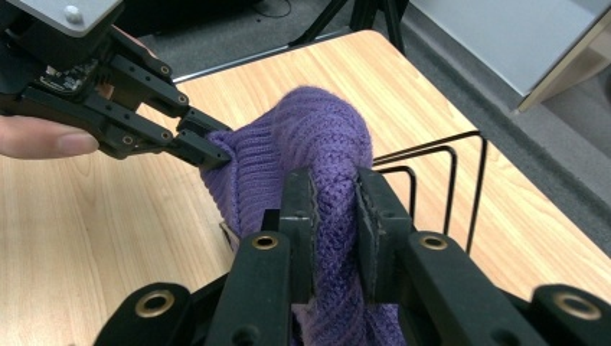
Estimate the extra distance from the camera to the surface at 225,231 compared with the knit near 335,209. (in m) Answer in JSON.
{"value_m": 0.229}
Estimate the extra distance from the camera to the surface at 68,72 compared with the surface at 342,303. (in m) Answer in JSON.
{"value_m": 0.071}
Estimate the extra distance from the camera to the surface at 582,64 compared with the surface at 368,64. (in m) Answer in JSON.
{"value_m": 0.679}
